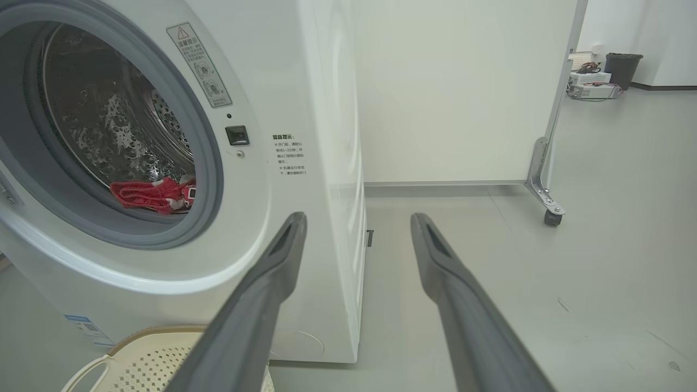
Which way, left or right, should the robot turn its wrist to bring the metal caster leg at pixel [547, 201] to the middle of the picture?
right
Which vertical rule-of-thirds line is the metal caster leg at pixel [547, 201] nearer to: left or right?
right
